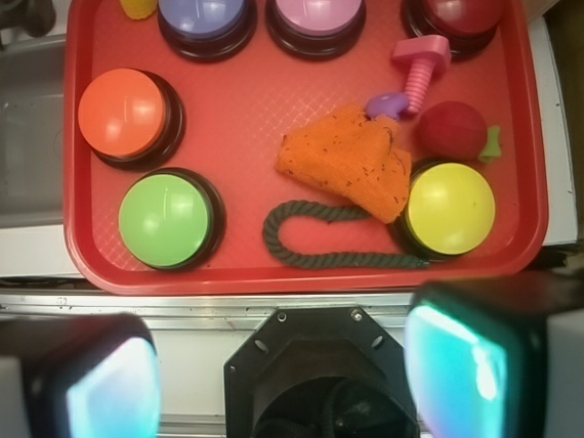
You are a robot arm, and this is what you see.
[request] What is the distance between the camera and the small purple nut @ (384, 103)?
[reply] 26.6 centimetres
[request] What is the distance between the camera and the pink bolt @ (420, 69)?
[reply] 27.1 centimetres
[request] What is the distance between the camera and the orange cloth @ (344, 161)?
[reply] 25.0 centimetres
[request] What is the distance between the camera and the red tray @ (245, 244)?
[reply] 28.8 centimetres
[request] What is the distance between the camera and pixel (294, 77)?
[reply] 29.3 centimetres
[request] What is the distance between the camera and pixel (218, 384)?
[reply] 28.4 centimetres
